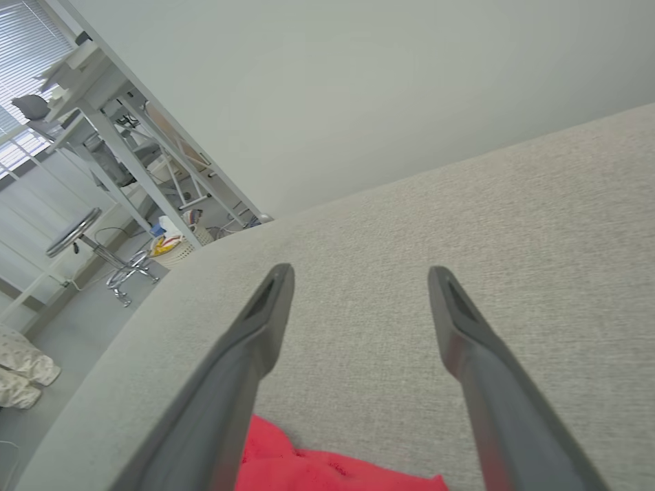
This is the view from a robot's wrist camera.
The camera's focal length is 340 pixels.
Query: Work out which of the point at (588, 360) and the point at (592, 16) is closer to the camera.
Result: The point at (588, 360)
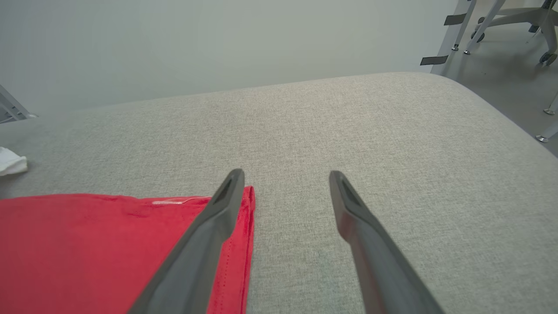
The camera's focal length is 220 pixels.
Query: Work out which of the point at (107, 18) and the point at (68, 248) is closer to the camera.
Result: The point at (68, 248)
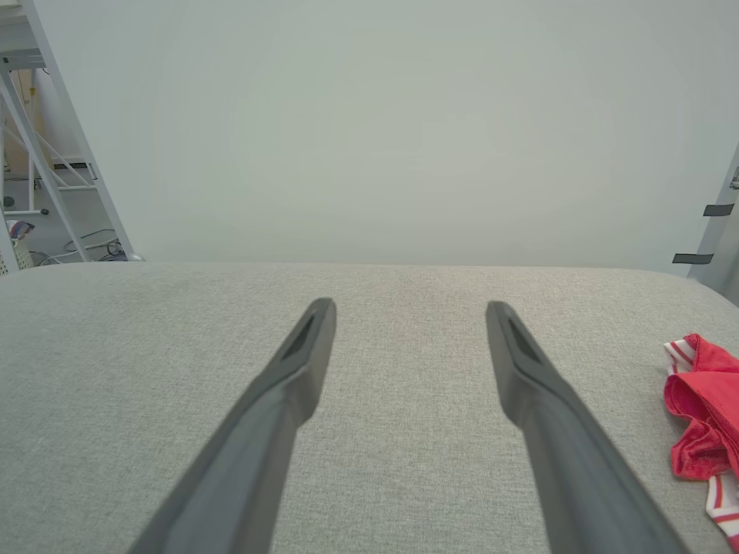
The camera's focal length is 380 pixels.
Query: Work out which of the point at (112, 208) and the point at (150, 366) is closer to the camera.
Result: The point at (150, 366)
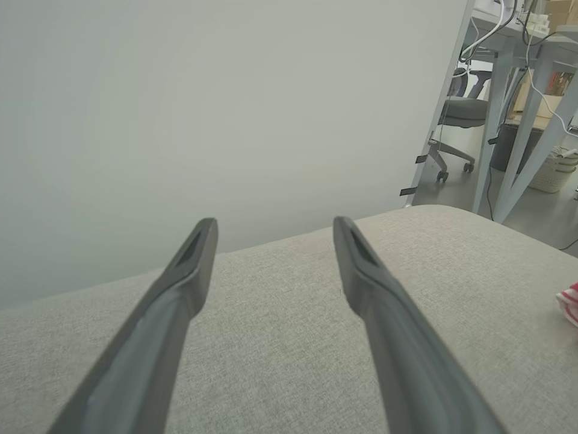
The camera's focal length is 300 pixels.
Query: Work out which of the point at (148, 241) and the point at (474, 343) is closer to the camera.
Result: The point at (474, 343)
